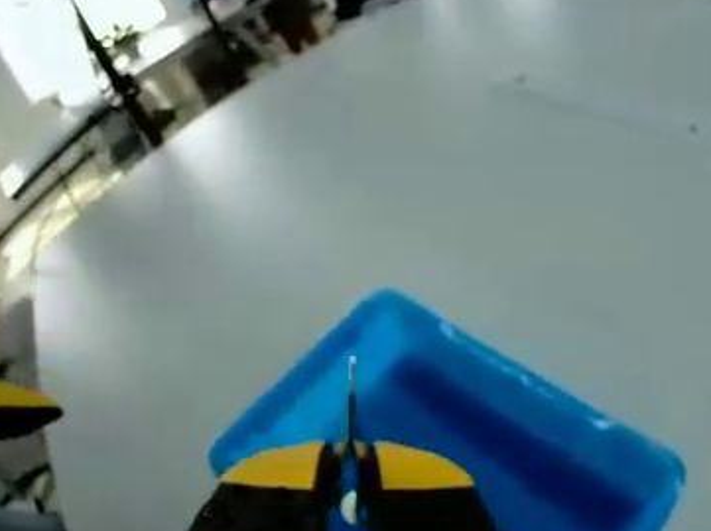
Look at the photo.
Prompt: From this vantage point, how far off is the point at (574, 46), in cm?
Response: 44.0 centimetres

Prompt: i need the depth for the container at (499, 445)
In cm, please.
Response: 18.5 centimetres

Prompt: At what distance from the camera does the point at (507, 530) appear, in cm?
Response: 15.6 centimetres

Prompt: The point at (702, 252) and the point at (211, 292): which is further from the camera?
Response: The point at (211, 292)

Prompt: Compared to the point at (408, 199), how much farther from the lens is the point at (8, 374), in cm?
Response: 38.5 centimetres

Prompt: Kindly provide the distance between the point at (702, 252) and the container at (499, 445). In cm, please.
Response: 18.7 centimetres

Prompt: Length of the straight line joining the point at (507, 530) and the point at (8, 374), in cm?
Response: 107.2 centimetres

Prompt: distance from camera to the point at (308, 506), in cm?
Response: 7.0 centimetres

